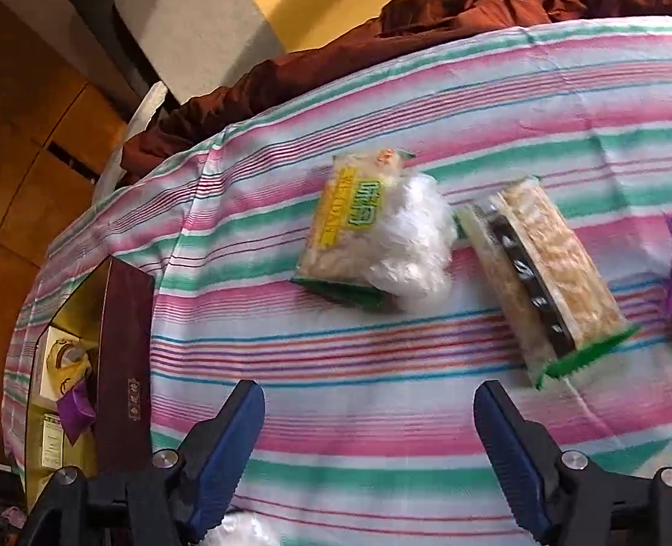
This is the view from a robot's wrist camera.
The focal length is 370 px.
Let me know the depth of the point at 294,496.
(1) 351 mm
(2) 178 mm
(2)

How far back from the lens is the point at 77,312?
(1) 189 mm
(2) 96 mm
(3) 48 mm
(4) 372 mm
(4)

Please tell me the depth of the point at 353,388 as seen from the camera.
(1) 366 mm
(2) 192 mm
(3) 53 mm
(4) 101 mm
(2)

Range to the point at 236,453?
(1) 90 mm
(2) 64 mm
(1)

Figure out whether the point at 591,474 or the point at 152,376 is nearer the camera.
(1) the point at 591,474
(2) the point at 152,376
(1)

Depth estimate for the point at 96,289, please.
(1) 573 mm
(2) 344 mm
(2)

